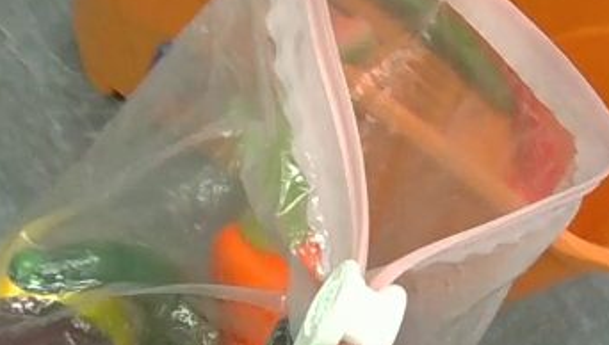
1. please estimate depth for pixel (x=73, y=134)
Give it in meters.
0.478 m
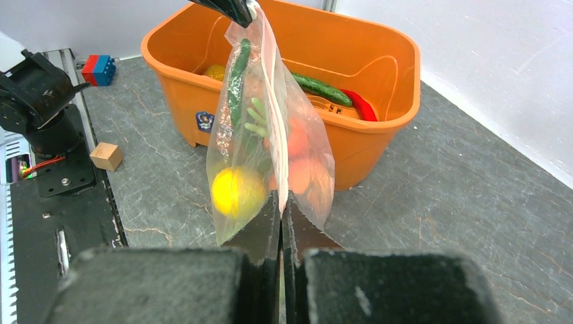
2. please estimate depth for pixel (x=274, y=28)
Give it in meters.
0.555 m
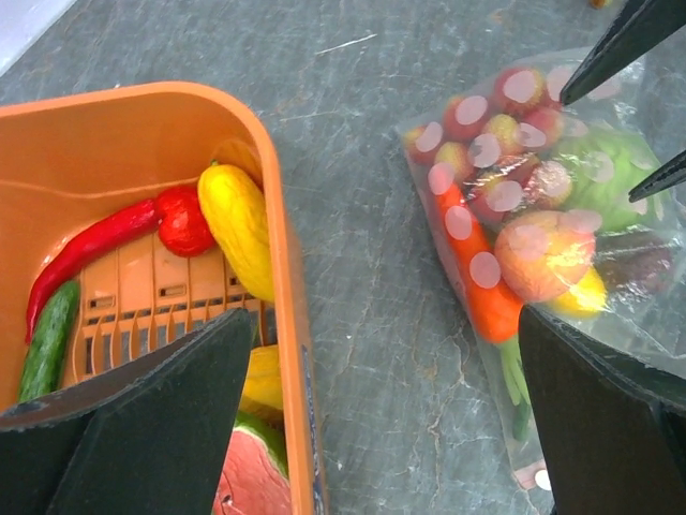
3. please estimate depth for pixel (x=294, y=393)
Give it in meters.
0.241 m
